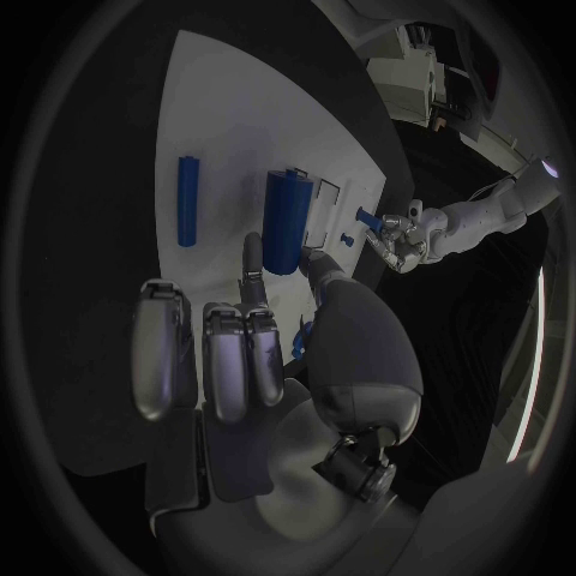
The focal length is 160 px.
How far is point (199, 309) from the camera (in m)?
0.15
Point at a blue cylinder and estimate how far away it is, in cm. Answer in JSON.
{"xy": [288, 195], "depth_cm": 9.8}
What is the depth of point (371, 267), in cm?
45.4
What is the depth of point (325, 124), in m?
0.14
